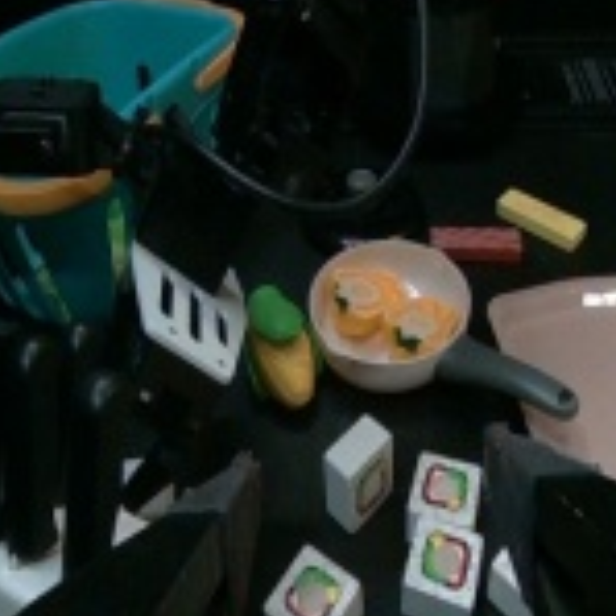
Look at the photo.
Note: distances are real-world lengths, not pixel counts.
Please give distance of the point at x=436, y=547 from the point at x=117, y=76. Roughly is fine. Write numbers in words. Forty-five centimetres
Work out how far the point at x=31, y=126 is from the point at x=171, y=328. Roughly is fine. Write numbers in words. Nine centimetres
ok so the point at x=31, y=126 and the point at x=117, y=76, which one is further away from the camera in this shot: The point at x=117, y=76
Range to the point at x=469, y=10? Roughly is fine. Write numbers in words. Sixty-five centimetres
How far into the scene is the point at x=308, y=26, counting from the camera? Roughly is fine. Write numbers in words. Thirty-two centimetres
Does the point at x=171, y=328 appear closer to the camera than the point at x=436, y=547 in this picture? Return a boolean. True
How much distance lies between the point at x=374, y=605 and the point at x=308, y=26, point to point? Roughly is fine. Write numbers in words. Twenty-four centimetres
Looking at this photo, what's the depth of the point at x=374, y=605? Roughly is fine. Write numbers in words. Thirty-seven centimetres
